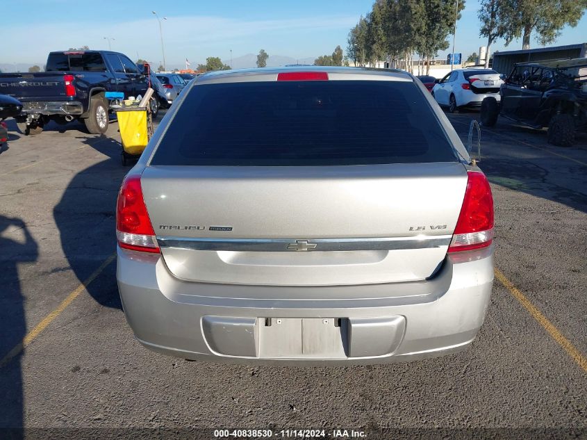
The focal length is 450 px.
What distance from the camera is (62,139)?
12.5m

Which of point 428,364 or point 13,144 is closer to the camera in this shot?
point 428,364

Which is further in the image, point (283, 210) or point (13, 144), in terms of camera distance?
point (13, 144)

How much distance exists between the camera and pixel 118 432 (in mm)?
2301

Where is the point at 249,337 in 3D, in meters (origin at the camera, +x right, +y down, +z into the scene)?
(-0.20, 0.54, 2.08)

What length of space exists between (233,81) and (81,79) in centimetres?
1019

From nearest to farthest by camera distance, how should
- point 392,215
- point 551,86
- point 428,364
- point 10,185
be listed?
point 392,215 → point 428,364 → point 10,185 → point 551,86

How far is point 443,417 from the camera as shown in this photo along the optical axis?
2.39 metres

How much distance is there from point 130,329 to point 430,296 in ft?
7.11

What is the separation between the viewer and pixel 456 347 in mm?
2256

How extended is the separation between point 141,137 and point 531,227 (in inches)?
264

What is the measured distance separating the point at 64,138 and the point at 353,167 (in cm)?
1251

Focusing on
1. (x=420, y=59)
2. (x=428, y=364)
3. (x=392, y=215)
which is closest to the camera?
(x=392, y=215)

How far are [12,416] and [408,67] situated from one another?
66.2 m

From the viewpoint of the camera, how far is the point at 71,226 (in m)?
5.46

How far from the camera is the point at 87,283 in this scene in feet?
12.9

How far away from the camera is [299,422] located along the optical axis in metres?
2.38

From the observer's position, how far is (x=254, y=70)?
2.90m

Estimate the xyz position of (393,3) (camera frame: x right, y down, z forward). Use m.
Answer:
(10.50, -22.68, 47.19)

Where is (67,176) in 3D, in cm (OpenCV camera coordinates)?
(-403, -77, 803)

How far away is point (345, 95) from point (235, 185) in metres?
0.98

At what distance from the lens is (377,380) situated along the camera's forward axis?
8.86 ft

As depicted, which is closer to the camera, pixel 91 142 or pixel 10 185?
pixel 10 185
